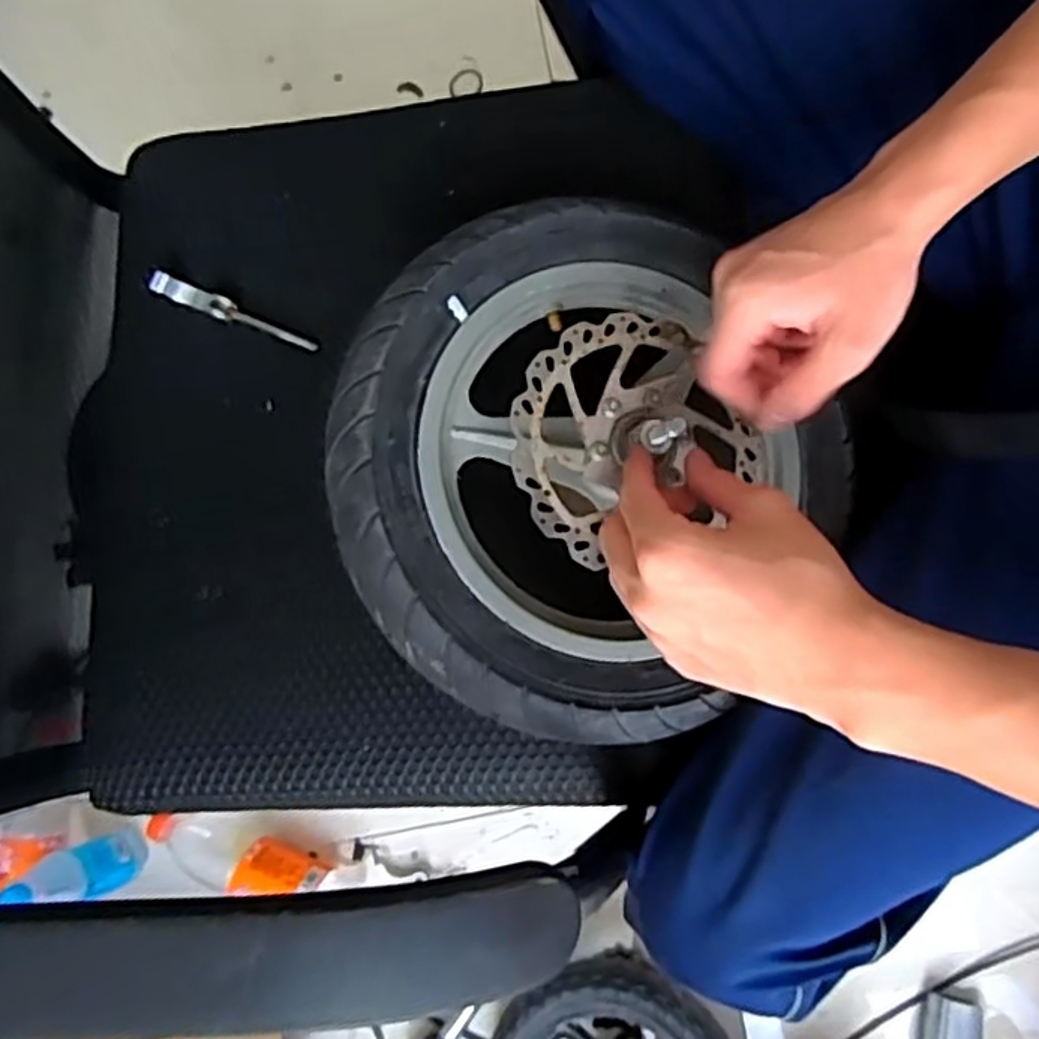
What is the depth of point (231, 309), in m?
0.570
